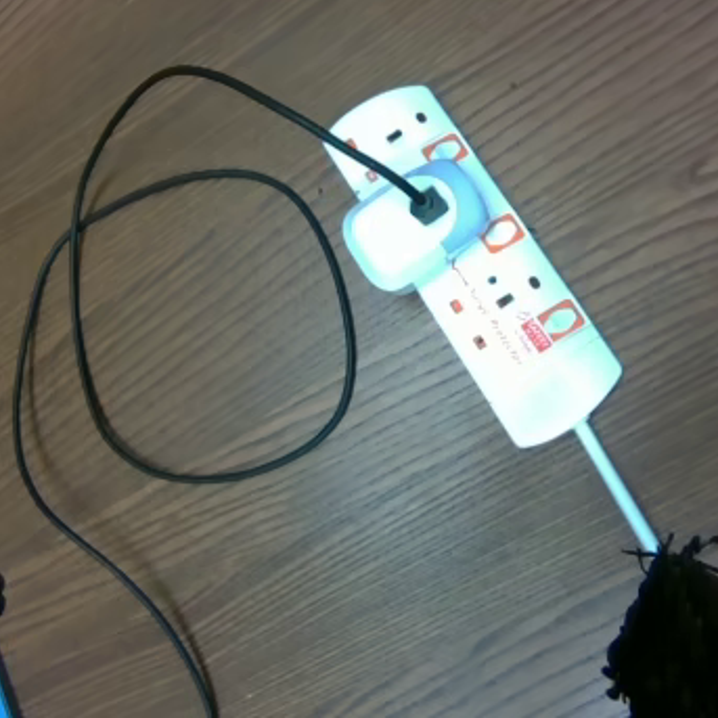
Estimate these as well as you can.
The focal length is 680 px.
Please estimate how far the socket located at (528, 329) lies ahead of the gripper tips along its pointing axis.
24.4 cm

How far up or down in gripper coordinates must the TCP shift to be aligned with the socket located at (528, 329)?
down: 6.8 cm

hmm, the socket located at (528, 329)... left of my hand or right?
right

